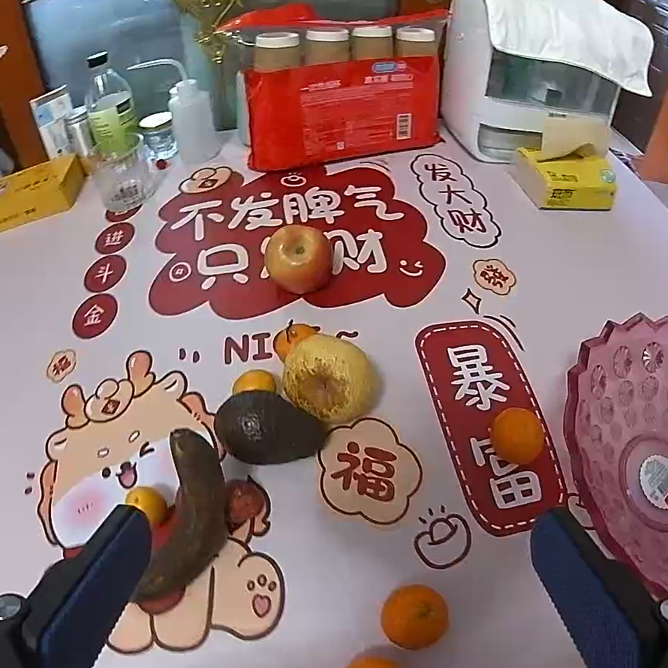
Which of the dark avocado or the red apple leaves more empty space between itself and the bottom of the image?
The red apple
Shifting my gaze from the brown overripe banana to the yellow pear in this shot, do my eyes move right or left?
Right
To shrink the gap between the yellow pear and the brown overripe banana, which way in the picture should the yellow pear be slid, right or left?
Left
